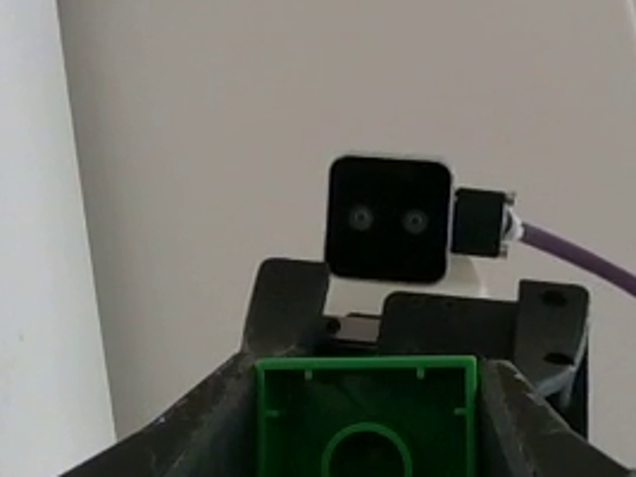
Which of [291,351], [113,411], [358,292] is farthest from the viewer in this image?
[113,411]

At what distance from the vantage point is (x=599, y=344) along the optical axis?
849 millimetres

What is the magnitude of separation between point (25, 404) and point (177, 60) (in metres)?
0.41

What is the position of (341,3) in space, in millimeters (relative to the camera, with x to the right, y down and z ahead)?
(25, -226, 913)

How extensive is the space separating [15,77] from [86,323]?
0.665 feet

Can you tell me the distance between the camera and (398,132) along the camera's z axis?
881 mm

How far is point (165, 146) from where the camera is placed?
35.28 inches

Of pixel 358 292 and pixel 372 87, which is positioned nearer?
pixel 358 292

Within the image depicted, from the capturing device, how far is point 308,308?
25.6 centimetres

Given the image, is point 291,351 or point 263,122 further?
point 263,122

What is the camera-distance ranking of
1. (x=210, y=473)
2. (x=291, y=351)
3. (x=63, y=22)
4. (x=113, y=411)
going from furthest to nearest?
(x=63, y=22) > (x=113, y=411) > (x=291, y=351) > (x=210, y=473)

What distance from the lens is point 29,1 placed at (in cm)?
80.8

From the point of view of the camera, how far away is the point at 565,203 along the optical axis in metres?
0.86

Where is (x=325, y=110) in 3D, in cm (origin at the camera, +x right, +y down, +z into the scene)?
(0.8, -12.0, 89.1)

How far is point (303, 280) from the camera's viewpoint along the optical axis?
272 millimetres

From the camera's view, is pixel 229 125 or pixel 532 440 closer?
pixel 532 440

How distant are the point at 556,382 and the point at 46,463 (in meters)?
0.49

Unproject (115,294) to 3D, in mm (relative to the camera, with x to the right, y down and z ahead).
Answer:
(-181, 51, 866)

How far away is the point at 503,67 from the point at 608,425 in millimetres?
353

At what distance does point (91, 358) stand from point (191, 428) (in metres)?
0.69

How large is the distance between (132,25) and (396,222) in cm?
68.1

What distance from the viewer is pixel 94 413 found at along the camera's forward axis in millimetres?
758

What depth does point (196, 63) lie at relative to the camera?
0.91 meters
